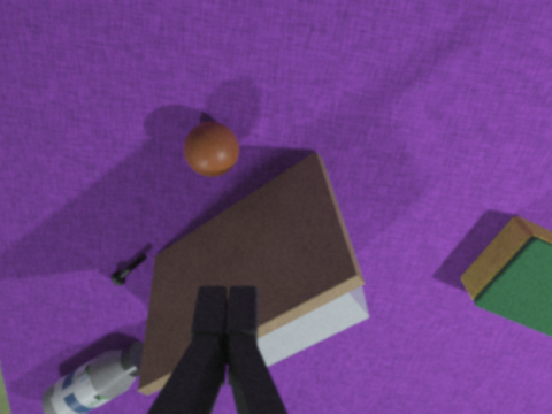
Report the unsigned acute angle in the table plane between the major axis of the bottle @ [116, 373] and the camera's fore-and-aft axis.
52 degrees.

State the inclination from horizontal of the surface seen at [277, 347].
0 degrees.

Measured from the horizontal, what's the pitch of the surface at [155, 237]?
0 degrees.

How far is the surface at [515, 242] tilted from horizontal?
89 degrees.

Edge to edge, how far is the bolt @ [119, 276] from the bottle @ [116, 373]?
6.6cm.

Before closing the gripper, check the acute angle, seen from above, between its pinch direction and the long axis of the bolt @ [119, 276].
44 degrees.

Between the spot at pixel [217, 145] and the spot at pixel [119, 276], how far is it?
17.2cm.

